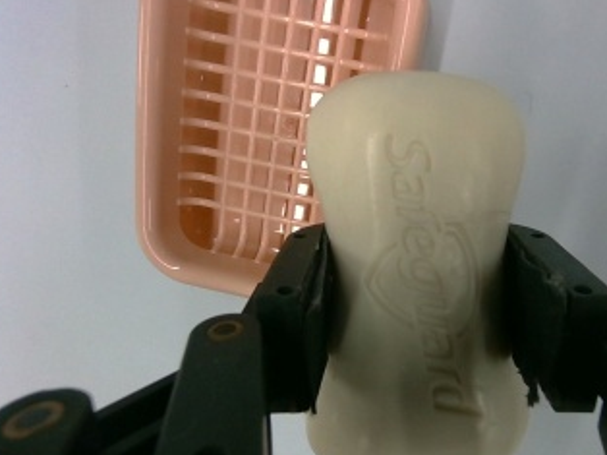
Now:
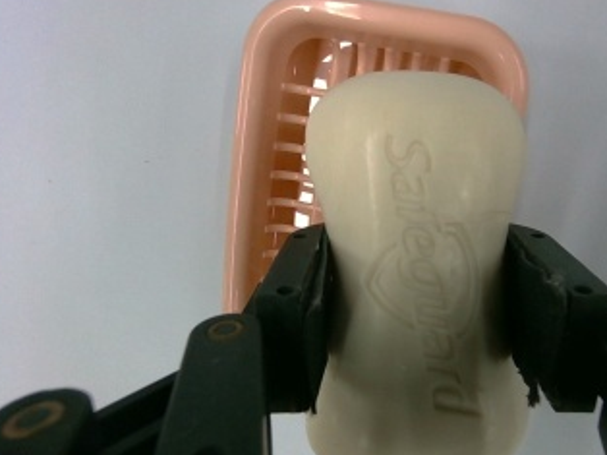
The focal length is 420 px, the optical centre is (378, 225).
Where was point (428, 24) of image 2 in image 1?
out of view
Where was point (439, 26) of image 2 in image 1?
out of view
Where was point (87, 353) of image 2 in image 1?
[14, 289]
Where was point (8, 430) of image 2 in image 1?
on the gripper
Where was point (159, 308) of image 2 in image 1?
[85, 241]
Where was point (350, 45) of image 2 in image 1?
out of view
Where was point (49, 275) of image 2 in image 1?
out of view
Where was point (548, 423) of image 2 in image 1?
hidden
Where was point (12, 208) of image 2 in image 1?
out of view
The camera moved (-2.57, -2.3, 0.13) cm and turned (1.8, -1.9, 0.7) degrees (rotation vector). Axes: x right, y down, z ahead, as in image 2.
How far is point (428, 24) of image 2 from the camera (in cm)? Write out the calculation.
Match in image 1: out of view, so can't triangulate
Depth ~ 12.0 cm
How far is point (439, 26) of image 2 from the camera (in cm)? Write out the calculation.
Match in image 1: out of view, so can't triangulate
Depth ~ 12.0 cm
